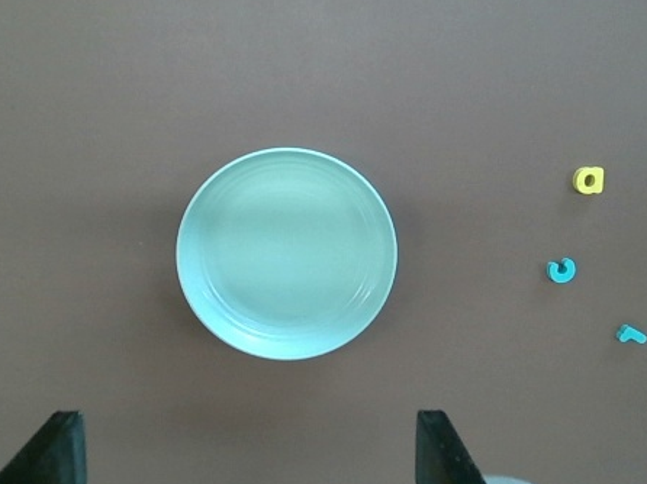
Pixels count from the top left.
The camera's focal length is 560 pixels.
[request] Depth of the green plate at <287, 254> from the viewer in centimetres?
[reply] around 52.6 cm
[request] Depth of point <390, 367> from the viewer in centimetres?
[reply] around 56.6 cm
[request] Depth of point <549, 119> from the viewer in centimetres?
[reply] around 51.6 cm
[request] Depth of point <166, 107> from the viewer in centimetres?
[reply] around 48.4 cm
